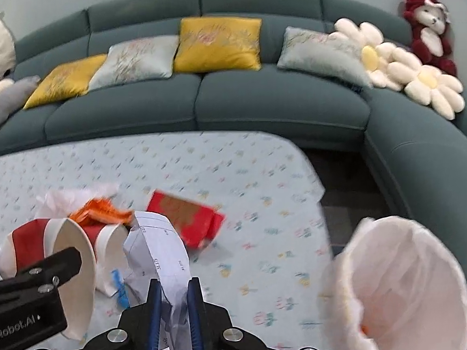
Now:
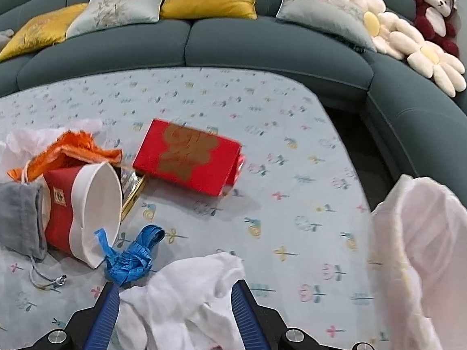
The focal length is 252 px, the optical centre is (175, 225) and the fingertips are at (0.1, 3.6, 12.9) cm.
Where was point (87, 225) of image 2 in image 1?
[106, 266]
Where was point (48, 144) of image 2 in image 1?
[77, 206]
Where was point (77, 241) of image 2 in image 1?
[99, 277]
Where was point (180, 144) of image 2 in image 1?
[172, 210]
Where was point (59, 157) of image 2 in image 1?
[87, 219]
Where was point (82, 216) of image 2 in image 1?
[102, 260]
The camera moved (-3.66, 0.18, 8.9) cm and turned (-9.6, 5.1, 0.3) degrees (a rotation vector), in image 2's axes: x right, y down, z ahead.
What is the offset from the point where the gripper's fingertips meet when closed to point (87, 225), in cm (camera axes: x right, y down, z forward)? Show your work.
Match in image 1: (106, 266)
Lens distortion: small
With the camera's turn undone = (106, 266) rotated by (9.6, -5.1, -0.3) degrees = (82, 224)
Shift in x = 82 - 87 = -5 px, too small to triangulate
Depth by eye ~ 18.3 cm
Right of the camera ~ -6.7 cm
Down from the camera ~ 0.0 cm
Offset = (right, down, depth) - fingertips = (-6.7, 0.0, 18.3) - (0.1, 3.6, 12.9) = (-6.8, -3.6, 5.4) cm
Between the fingers? no
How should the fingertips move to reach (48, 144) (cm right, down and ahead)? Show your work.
Match in image 1: (77, 206)
Lens distortion: too large to triangulate
Depth by eye ~ 26.4 cm
Right of the camera ~ -15.3 cm
Down from the camera ~ -9.8 cm
Offset = (right, down, depth) - fingertips = (-15.3, -9.8, 26.4) - (0.1, 3.6, 12.9) = (-15.4, -13.4, 13.5) cm
Between the fingers? no
